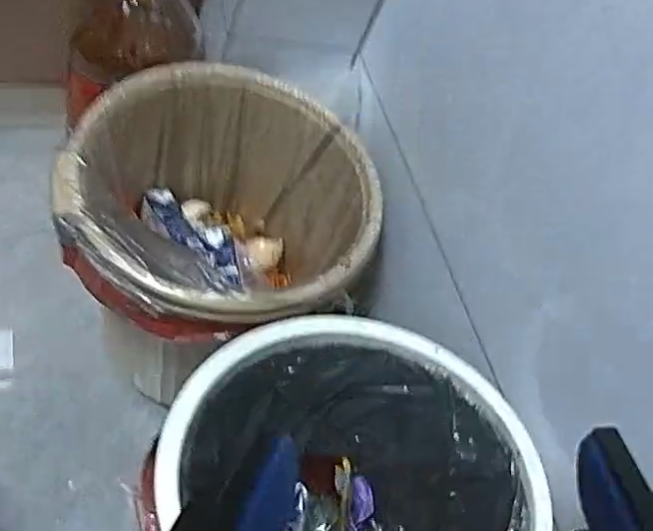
Would you say the surface at <13, 211> lies more than 400 millimetres from where the camera is?
a. No b. Yes
=> b
From the surface at <572, 225>, how far is the surface at <284, 294>?
a. 205 millimetres b. 132 millimetres
=> a
Depth of the surface at <284, 294> from the viewer?
a. 770 millimetres b. 439 millimetres c. 250 millimetres d. 143 millimetres
=> b
Tell me the distance from the viewpoint to the surface at <531, 193>.
a. 262 millimetres b. 395 millimetres c. 596 millimetres d. 900 millimetres
=> b
Would you say the surface at <380, 377> lies more than 200 millimetres from where the camera is?
a. No b. Yes
=> b
Does the surface at <370, 101> appear closer to the camera than the surface at <270, 358> in this picture?
a. No b. Yes
=> a
